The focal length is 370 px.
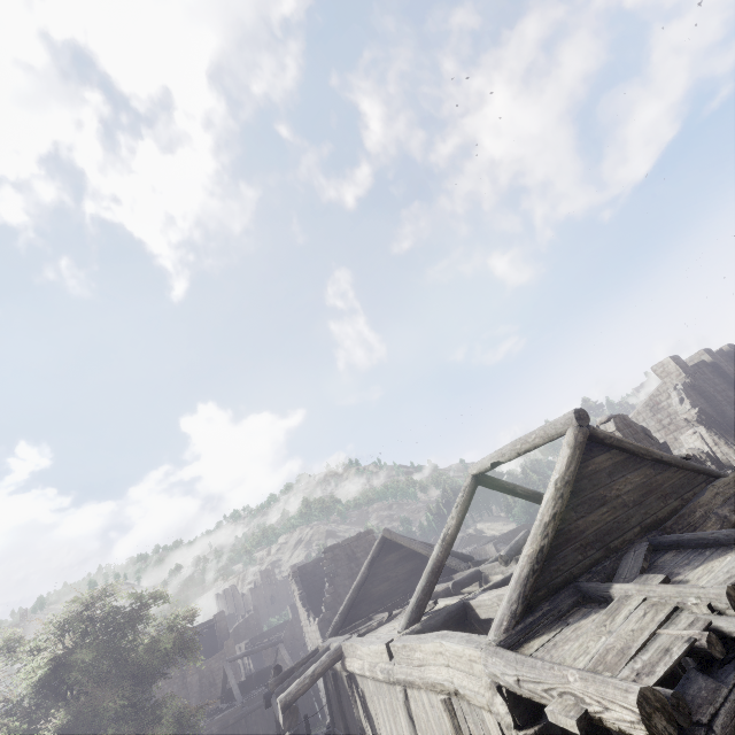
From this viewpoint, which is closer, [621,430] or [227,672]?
[621,430]

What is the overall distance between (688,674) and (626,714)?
1232 mm

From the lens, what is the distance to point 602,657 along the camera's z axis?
4586 mm

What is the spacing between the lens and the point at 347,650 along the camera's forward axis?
12.1 metres

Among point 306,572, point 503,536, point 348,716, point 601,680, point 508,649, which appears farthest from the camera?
point 503,536

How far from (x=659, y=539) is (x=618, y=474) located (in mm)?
1419

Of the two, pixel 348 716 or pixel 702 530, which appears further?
pixel 348 716

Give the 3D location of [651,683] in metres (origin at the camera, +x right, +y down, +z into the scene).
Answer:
(3.02, 3.36, 3.90)

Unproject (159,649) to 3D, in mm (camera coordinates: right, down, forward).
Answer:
(-8827, 11939, 15562)

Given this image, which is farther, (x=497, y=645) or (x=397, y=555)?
(x=397, y=555)

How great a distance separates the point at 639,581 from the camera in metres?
5.86

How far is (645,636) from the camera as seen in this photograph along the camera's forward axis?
4.63 meters

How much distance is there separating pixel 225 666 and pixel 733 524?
39.0 meters

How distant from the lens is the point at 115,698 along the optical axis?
1344cm

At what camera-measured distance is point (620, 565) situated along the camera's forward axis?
669cm

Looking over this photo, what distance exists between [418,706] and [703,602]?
6.22 metres

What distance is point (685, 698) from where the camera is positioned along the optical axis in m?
3.70

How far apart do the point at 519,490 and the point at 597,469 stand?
4917mm

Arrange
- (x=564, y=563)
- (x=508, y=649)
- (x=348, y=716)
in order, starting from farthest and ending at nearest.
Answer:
(x=348, y=716) → (x=564, y=563) → (x=508, y=649)

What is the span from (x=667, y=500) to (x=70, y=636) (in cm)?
2276

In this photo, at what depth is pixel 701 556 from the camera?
627cm

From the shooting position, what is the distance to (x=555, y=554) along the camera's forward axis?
6.78m

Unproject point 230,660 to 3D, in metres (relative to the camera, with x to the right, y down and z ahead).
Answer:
(-12.28, 26.25, 32.88)
